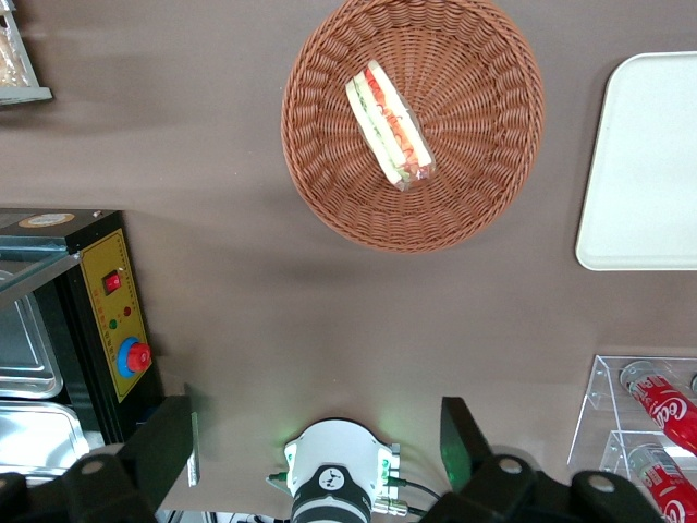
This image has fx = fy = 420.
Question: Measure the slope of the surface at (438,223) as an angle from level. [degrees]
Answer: 53 degrees.

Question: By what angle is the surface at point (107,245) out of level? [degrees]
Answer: 89 degrees.

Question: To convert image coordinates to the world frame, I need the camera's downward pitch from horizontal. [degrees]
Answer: 67 degrees.

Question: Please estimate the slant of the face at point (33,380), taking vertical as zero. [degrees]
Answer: 69 degrees.

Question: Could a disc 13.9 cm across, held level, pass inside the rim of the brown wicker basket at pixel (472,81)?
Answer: Yep.

